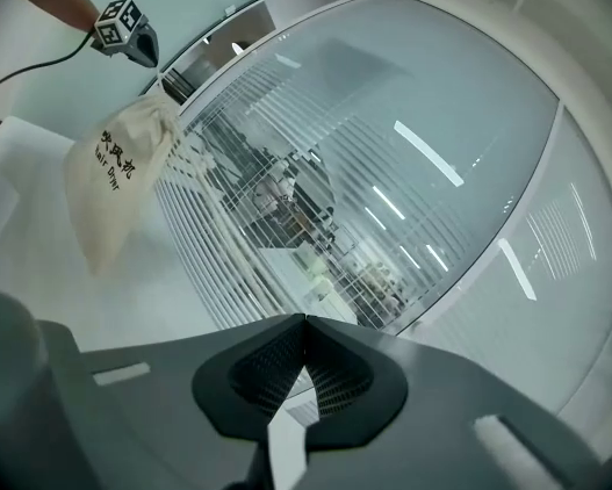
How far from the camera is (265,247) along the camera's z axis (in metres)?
0.462

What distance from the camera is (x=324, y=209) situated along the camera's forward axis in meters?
0.428

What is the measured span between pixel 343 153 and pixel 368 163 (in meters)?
0.072

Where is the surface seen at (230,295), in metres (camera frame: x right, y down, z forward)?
(-0.213, 0.144, 0.470)

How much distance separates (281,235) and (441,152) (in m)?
0.467

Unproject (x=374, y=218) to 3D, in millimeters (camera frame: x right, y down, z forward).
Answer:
(161, -61, 392)

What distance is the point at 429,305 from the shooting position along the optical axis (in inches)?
13.25

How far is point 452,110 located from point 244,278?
755 mm

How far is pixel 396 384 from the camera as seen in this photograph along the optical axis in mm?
45

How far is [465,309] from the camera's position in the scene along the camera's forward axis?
0.301 meters

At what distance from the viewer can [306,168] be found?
446 mm

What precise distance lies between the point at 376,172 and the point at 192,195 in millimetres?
585

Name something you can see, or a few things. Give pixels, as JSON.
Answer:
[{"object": "bag", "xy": [112, 191]}]

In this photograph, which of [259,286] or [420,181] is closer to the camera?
[420,181]

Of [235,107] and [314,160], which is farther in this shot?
[235,107]

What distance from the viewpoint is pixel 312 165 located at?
44.1 cm

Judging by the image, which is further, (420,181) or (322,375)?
(420,181)

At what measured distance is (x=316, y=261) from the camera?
1.396ft
